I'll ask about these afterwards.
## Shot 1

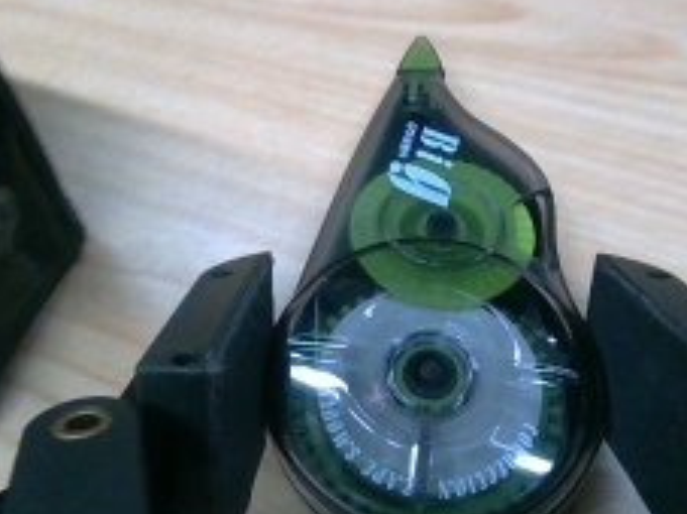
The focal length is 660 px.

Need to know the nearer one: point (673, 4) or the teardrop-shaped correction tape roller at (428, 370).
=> the teardrop-shaped correction tape roller at (428, 370)
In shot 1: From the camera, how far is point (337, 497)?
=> 79 millimeters
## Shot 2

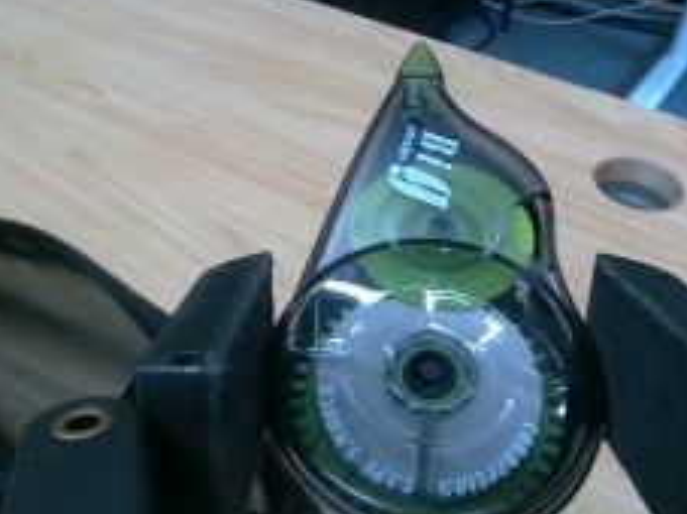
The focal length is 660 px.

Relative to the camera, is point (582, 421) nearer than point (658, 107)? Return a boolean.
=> true
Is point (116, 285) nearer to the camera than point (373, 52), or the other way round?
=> point (116, 285)
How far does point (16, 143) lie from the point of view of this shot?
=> 397 millimeters
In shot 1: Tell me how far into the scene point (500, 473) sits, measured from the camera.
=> 78 millimeters
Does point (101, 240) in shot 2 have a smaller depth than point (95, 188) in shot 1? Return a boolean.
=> false
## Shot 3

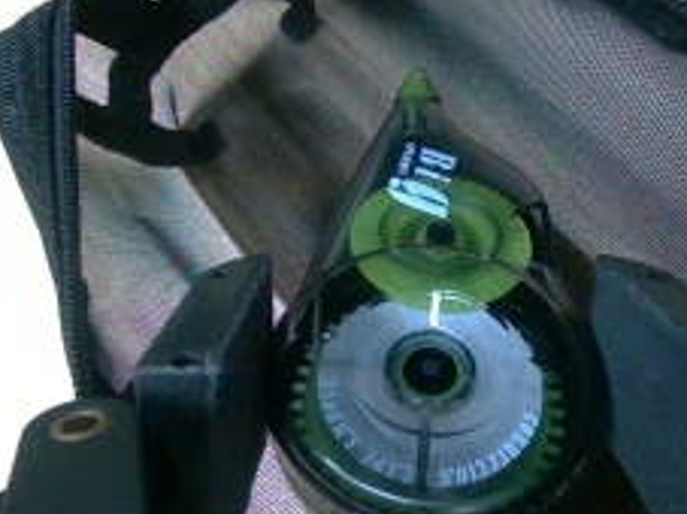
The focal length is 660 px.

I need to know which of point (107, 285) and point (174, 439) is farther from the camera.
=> point (107, 285)
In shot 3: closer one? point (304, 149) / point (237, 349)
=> point (237, 349)
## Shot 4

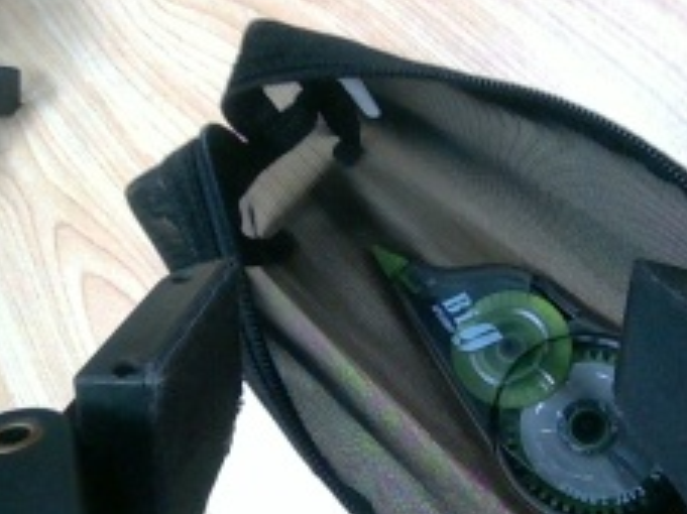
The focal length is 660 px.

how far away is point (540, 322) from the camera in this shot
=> 175 millimeters
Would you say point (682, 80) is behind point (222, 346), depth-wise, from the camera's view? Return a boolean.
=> true
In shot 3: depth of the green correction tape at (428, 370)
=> 85 millimeters
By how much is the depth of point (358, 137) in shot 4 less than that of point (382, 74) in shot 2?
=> 245 millimeters
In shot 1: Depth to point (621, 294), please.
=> 86 millimeters
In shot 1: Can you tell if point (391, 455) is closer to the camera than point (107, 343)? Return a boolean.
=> true
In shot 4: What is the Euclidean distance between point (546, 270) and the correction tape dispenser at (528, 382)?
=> 32 millimeters
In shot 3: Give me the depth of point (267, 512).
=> 150 millimeters
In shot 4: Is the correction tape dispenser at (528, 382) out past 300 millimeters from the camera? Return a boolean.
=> false
